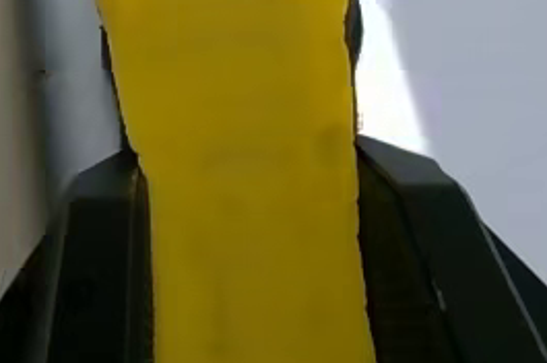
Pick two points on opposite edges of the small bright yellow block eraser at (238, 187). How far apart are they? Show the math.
Physical span ~ 2.3 cm
Edge pixels: (149, 195), (357, 178)
Apparent span = sqrt((357 - 149)**2 + (195 - 178)**2) = 209 px
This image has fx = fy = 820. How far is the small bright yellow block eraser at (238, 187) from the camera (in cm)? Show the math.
Distance = focal length * physical span / apparent span = 820 * 2.3 / 209 = 9.0 cm
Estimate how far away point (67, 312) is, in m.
0.070
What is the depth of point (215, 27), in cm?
9.3
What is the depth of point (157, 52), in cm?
9.3
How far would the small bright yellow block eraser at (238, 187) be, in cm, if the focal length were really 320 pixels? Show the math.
Distance = focal length * physical span / apparent span = 320 * 2.3 / 209 = 3.5 cm
